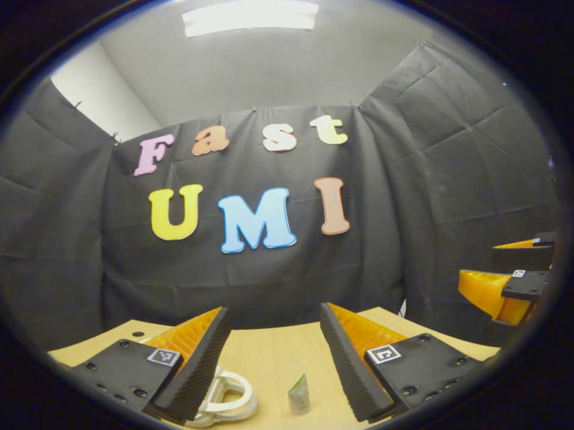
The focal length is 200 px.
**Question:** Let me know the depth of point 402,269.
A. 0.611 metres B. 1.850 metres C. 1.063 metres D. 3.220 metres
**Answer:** A

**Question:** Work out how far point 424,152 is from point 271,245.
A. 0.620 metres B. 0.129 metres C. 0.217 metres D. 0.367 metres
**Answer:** A

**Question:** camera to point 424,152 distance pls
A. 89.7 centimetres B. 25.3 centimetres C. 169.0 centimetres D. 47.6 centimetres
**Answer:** D

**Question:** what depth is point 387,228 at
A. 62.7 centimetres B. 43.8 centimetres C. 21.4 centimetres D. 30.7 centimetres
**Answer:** A

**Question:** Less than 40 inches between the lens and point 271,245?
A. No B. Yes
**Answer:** B

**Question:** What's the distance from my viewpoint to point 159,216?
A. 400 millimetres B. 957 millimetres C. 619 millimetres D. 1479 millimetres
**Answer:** C

